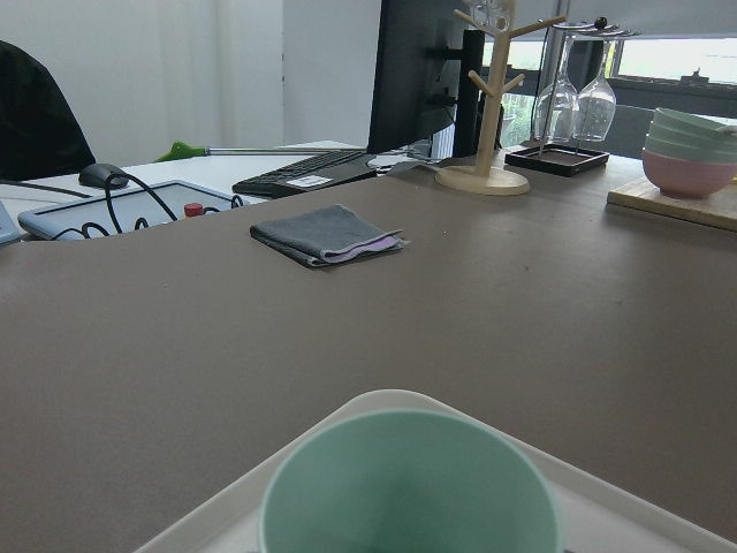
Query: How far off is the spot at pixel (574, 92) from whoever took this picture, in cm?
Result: 101.3 cm from the camera.
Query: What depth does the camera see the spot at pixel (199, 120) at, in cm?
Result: Its depth is about 253.5 cm.
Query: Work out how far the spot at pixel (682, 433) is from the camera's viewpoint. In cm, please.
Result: 31.1 cm from the camera.
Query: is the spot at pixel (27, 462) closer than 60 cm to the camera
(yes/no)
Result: yes
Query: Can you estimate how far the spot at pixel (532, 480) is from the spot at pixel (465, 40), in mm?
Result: Roughly 995 mm.
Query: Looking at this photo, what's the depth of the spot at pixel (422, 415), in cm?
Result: The spot at pixel (422, 415) sits about 18.9 cm away.
